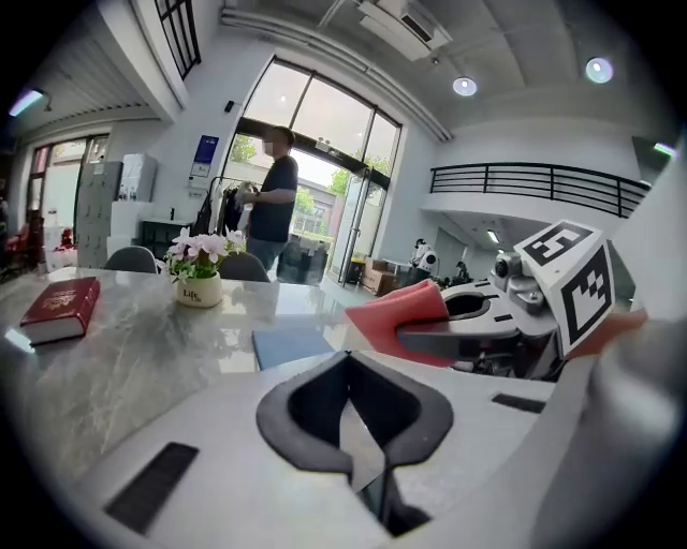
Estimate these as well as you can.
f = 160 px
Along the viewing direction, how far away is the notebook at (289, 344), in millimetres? Around 311 mm
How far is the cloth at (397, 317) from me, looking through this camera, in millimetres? Around 143 mm
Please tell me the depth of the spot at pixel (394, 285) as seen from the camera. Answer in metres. Around 3.524 m
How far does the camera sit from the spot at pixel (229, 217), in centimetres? Around 213.1 cm
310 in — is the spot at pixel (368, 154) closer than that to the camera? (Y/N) Y
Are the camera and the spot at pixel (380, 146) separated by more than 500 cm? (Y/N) N
